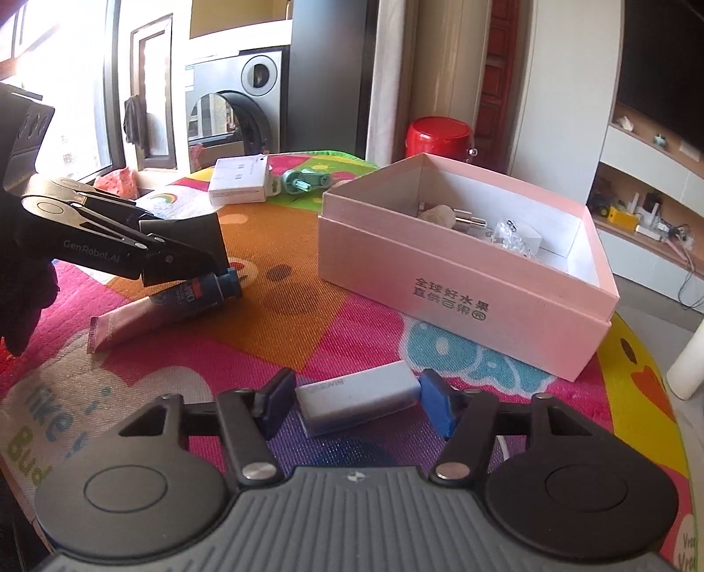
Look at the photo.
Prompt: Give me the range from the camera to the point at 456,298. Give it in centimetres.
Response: 19.4 centimetres

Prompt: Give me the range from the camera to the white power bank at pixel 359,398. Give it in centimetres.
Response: 13.0 centimetres

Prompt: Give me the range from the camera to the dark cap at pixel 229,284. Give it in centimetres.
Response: 20.1 centimetres

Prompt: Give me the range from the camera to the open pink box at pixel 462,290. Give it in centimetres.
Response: 18.9 centimetres

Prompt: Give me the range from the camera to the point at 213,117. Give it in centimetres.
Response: 124.8 centimetres

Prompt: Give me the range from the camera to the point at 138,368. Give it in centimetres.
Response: 16.2 centimetres

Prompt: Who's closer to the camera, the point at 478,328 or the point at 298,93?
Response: the point at 478,328

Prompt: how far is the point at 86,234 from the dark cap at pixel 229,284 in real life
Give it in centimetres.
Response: 9.9 centimetres

